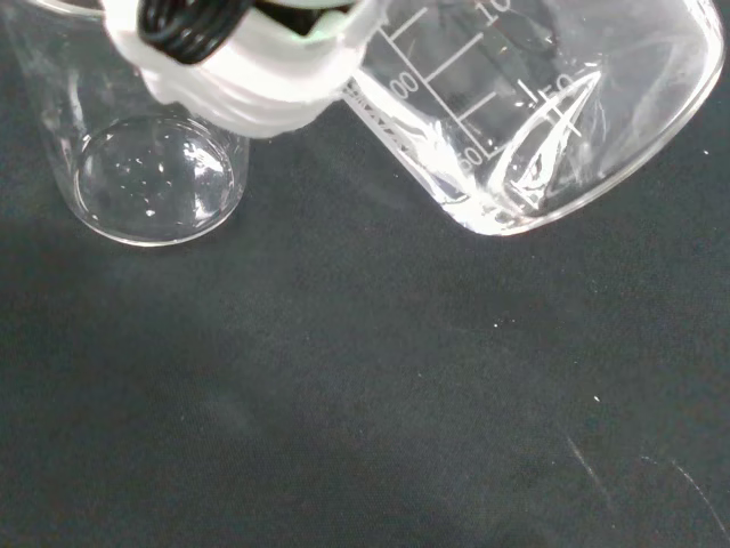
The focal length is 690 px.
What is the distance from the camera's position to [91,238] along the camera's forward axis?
232 millimetres

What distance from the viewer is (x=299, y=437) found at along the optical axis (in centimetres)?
21.1

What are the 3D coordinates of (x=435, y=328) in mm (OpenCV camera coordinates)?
(23, 18, 240)

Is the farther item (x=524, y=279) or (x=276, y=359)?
(x=524, y=279)

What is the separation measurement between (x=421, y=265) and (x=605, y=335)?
7.1 centimetres

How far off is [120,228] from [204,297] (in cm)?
3.7

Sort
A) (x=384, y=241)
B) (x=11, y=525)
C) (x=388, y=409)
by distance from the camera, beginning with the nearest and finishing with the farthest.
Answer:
(x=11, y=525) → (x=388, y=409) → (x=384, y=241)

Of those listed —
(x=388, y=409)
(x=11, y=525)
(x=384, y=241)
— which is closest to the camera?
(x=11, y=525)

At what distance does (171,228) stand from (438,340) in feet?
0.323

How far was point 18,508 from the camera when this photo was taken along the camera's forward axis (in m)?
0.187

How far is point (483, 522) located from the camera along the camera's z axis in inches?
8.25

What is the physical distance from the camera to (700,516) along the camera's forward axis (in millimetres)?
224

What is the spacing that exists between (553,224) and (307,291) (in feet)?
0.340

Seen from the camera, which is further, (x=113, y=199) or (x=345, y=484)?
(x=113, y=199)

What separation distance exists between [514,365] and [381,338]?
4.7cm

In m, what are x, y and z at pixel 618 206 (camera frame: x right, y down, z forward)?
(0.102, -0.028, 0.286)

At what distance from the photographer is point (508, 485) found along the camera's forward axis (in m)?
0.217

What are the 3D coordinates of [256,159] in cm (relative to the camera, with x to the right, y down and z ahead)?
(-4.2, -4.4, 26.2)

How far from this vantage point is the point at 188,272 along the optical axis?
232mm

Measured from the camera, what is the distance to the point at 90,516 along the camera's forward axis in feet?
0.622

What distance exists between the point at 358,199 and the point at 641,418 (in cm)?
12.6

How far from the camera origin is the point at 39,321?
214mm

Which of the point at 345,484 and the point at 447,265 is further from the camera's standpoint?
the point at 447,265
